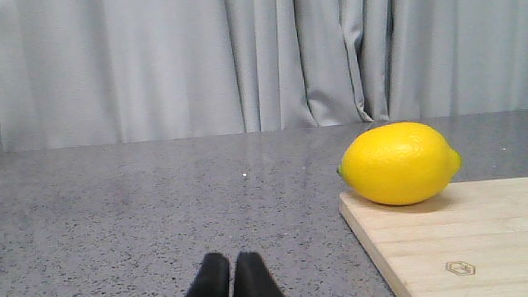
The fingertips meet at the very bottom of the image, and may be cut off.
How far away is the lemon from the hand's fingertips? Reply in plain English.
Close to 0.263 meters.
